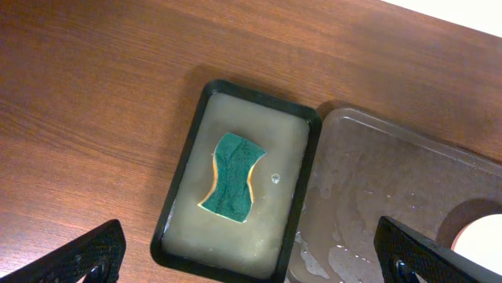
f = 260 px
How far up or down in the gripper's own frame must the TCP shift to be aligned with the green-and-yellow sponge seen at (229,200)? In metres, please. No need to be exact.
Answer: down: 0.16 m
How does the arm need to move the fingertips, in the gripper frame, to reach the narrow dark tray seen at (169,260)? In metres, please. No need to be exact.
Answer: left: 0.11 m, down: 0.23 m, forward: 0.17 m
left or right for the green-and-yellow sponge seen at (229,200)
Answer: left
